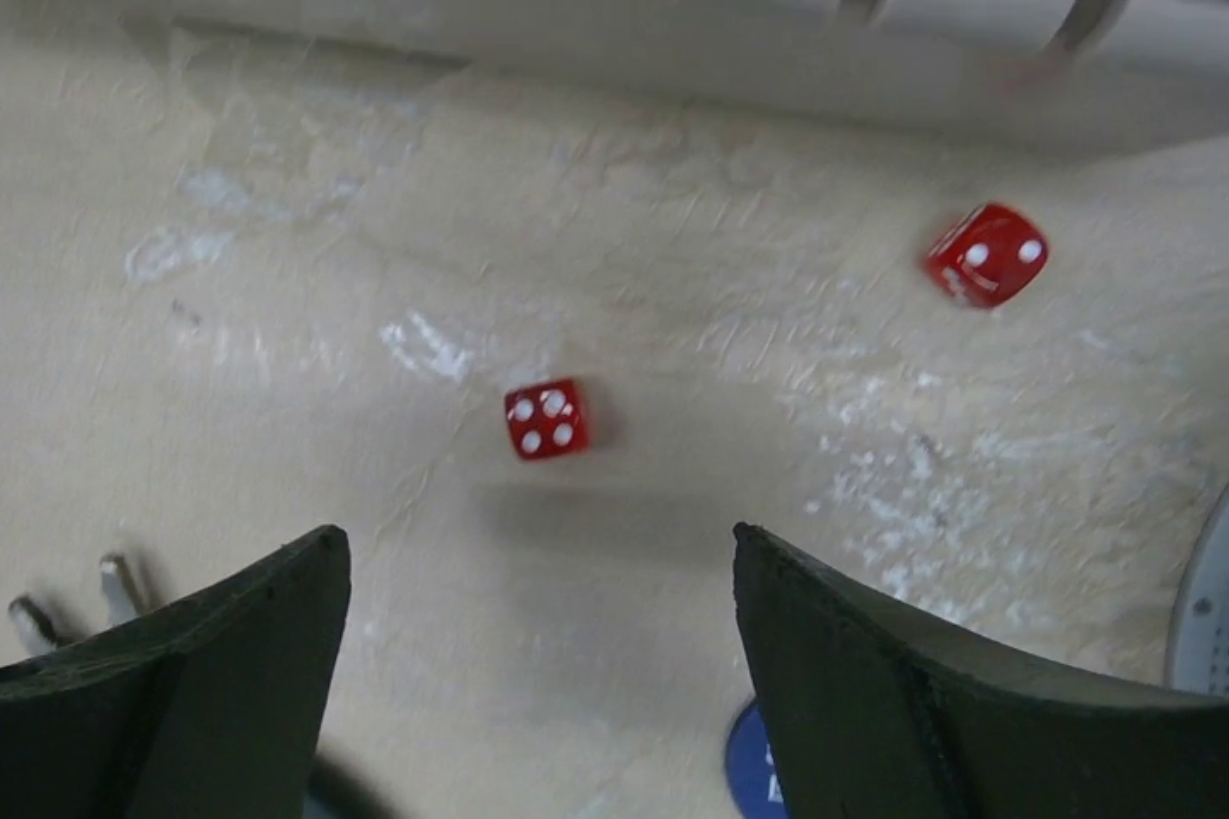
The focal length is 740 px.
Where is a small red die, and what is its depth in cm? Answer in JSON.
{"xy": [990, 255], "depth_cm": 15.6}
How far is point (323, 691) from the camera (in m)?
0.128
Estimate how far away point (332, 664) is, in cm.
13.4
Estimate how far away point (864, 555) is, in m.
0.182
